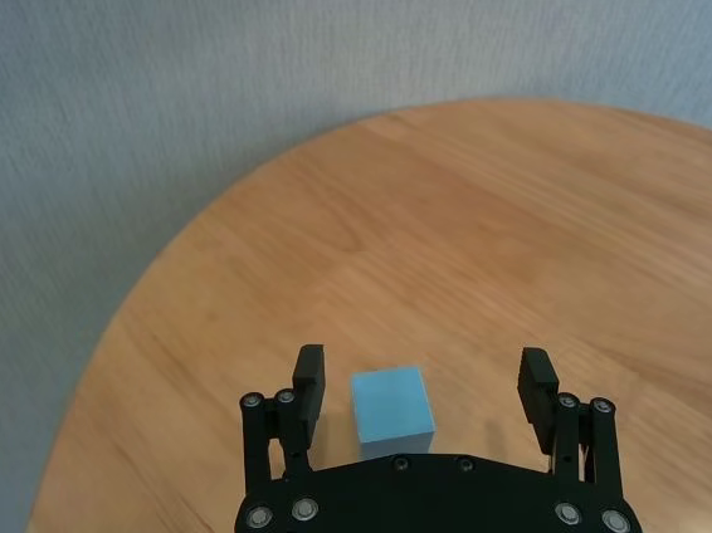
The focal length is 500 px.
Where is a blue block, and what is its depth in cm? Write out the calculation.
Location: (390, 400)
Edges: (356, 417), (430, 407)
Apparent size = √((430 − 356)² + (417 − 407)²) = 75 px
Physical size ≈ 3.0 cm
Depth = focal length × physical size / apparent size = 500 × 3.0 / 75 = 20.0 cm
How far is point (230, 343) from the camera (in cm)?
25.1
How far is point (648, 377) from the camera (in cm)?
25.2
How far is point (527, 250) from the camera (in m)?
0.317
